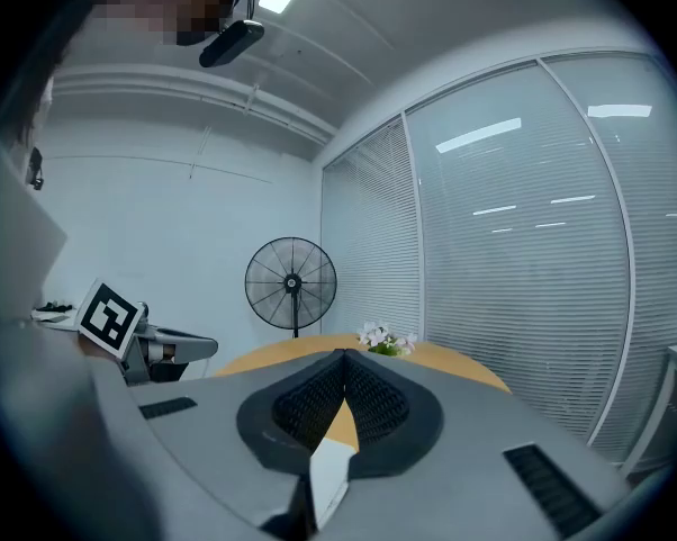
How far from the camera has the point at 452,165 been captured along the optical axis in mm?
771

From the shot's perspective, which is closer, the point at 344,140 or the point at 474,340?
the point at 474,340

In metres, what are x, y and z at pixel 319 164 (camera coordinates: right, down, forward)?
(-0.235, -1.287, 1.857)

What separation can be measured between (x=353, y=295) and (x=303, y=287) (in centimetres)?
44.8

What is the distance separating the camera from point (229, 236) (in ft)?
4.727

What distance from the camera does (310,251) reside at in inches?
57.01

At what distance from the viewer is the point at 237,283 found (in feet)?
4.800

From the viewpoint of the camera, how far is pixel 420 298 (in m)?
0.933

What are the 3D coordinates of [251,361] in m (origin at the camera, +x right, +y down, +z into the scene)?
(-0.355, 0.370, 0.605)

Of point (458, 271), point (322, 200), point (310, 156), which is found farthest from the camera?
point (310, 156)

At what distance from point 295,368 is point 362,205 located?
4.606ft

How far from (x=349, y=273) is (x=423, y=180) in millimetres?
900

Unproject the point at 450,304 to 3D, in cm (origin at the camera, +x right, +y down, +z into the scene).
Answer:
(60.0, 18.5, 80.2)

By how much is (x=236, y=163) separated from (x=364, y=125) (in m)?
1.374

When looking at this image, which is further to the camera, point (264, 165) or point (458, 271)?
point (264, 165)

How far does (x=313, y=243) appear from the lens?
1445 mm

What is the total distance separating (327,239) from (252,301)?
918mm

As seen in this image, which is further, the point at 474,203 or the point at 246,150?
the point at 246,150

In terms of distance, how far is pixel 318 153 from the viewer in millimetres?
1911

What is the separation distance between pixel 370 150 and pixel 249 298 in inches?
64.47

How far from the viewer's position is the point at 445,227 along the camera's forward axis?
2.720 feet

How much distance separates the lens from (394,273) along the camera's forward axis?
1.087 metres

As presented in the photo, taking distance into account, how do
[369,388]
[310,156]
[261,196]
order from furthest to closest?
[310,156], [261,196], [369,388]
